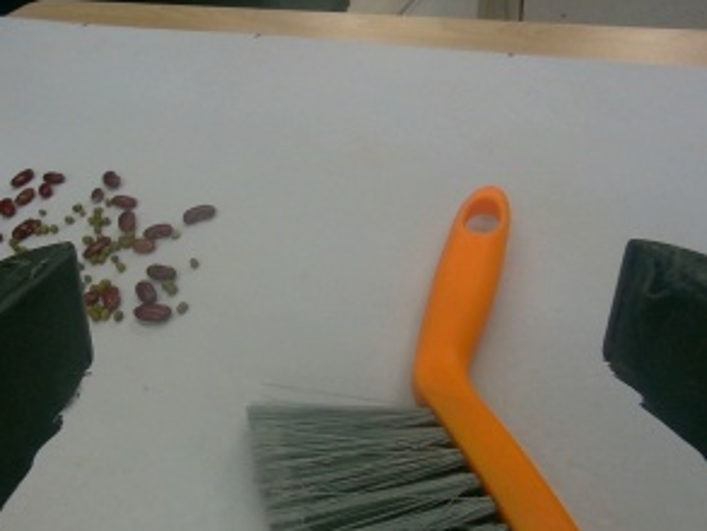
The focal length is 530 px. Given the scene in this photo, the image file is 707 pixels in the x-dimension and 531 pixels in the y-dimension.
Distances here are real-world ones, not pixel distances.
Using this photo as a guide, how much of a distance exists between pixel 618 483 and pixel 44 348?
167 millimetres

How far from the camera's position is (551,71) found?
34.7 centimetres

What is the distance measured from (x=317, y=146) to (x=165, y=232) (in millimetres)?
104

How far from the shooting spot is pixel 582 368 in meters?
0.196

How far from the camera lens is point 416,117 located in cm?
32.2

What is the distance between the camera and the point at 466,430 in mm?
162

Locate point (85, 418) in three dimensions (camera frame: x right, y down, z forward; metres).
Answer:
(-0.102, 0.059, 0.191)

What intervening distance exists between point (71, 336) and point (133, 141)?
0.954 ft

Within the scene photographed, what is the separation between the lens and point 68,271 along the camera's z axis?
7.5 centimetres

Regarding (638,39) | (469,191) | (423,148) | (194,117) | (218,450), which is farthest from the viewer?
(638,39)

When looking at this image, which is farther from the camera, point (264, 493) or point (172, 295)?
point (172, 295)

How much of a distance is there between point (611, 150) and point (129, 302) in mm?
254

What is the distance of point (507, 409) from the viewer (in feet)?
0.610

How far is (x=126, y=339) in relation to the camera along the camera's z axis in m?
0.217

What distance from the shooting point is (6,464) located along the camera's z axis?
0.201 feet

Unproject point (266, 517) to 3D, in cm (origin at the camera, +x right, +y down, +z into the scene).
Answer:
(-2.8, 8.0, 16.4)

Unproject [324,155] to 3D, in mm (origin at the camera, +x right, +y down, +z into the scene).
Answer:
(-17, -63, 301)

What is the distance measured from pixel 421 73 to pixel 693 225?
193 mm

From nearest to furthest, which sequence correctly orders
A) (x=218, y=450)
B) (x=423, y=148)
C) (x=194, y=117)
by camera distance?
(x=218, y=450) < (x=423, y=148) < (x=194, y=117)

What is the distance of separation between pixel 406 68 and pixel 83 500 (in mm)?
318

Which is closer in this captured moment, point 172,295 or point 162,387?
point 162,387

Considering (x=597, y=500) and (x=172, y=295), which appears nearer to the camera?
(x=597, y=500)

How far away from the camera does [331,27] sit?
1.551ft
